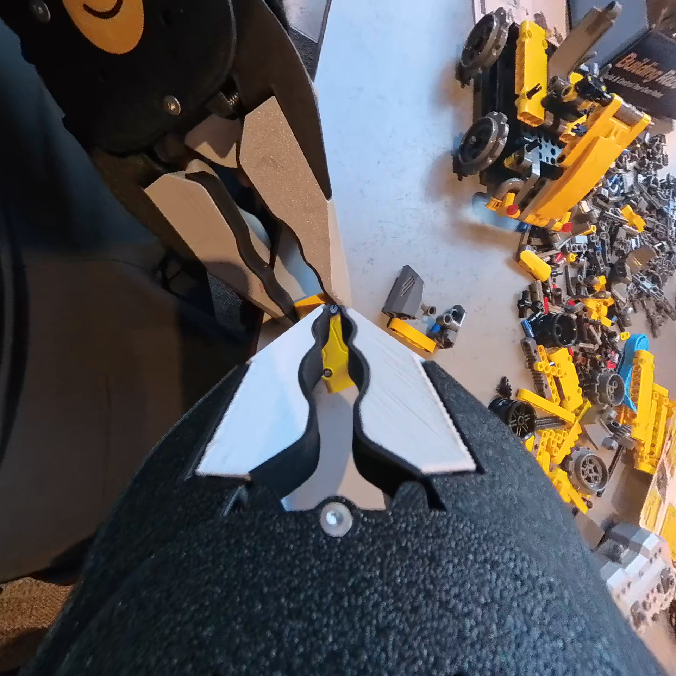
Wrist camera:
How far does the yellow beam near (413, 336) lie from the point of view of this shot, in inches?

roughly 7.8 in

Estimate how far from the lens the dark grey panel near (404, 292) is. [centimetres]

roughly 19.0 cm

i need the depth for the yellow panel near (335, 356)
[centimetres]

roughly 16.0 cm

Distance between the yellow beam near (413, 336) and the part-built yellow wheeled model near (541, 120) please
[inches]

roughly 7.6 in

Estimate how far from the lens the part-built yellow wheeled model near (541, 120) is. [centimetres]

roughly 21.4 cm

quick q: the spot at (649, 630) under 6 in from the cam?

no

